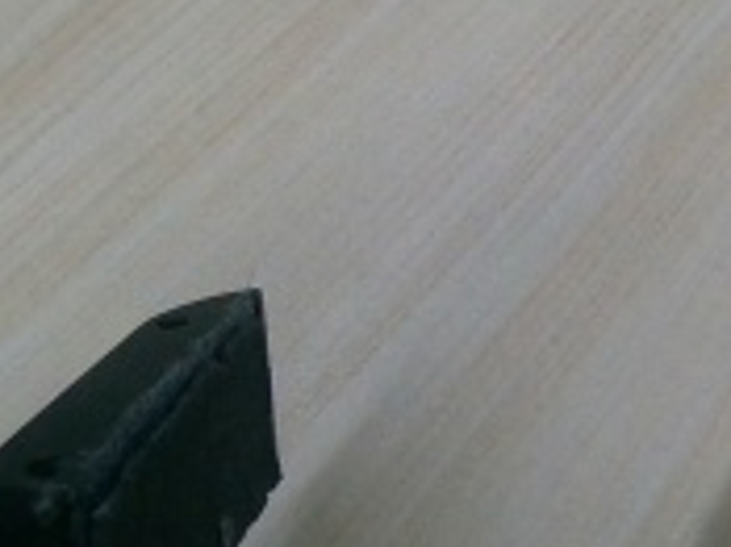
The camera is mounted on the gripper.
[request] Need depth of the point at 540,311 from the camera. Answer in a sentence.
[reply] It's roughly 124 mm from the lens.
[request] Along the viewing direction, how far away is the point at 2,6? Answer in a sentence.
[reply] The point at 2,6 sits about 158 mm away.
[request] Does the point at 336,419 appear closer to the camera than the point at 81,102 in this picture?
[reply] yep
